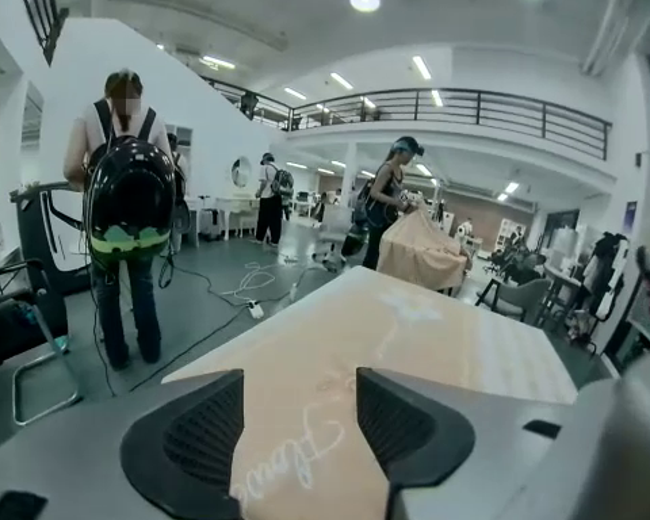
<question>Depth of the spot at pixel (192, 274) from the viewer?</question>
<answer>Somewhere near 200.2 cm.</answer>
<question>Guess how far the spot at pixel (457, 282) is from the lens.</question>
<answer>The camera is 131.2 cm from the spot at pixel (457, 282).</answer>
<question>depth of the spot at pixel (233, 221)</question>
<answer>Roughly 345.5 cm from the viewpoint.</answer>
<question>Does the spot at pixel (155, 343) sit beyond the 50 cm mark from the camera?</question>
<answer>yes</answer>
